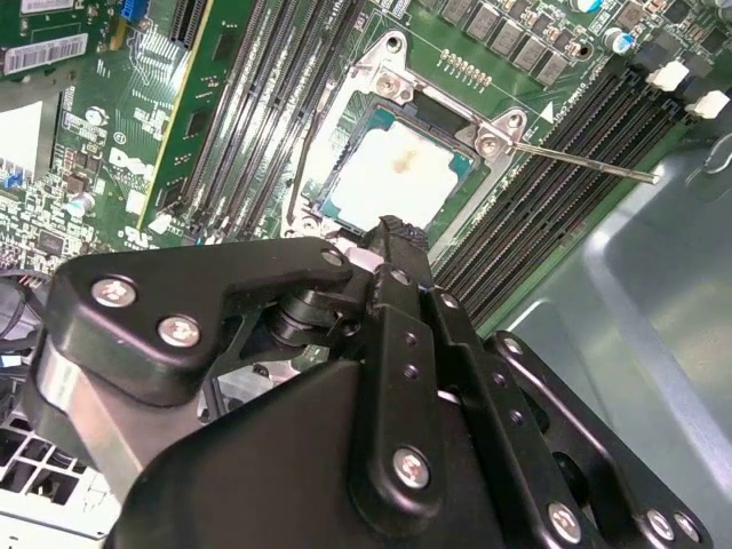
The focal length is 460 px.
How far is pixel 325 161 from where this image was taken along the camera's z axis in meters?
0.19

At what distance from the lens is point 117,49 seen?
170 millimetres

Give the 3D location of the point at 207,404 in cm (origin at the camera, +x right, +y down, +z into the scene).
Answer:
(-8.0, 6.7, 23.1)

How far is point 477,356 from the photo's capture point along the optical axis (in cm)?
9.9

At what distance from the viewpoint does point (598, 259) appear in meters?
0.20

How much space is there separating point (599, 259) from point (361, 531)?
7.16 inches

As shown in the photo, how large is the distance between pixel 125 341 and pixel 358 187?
14.0 centimetres

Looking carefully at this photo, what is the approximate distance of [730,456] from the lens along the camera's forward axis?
0.12 meters

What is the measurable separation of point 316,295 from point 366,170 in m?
0.09

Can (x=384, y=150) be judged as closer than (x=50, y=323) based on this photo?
No

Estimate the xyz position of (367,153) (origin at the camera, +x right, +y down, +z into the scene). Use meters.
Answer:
(0.002, -0.048, 0.182)

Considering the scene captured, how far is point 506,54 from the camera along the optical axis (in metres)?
0.16

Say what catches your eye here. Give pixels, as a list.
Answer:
- thin wire locking lever (583, 164)

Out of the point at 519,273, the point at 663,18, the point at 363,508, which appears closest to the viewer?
the point at 363,508

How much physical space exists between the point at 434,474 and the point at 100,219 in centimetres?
21.0

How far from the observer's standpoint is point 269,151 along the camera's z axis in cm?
19.0

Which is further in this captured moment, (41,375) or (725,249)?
(725,249)

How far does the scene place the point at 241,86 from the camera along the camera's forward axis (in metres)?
0.17
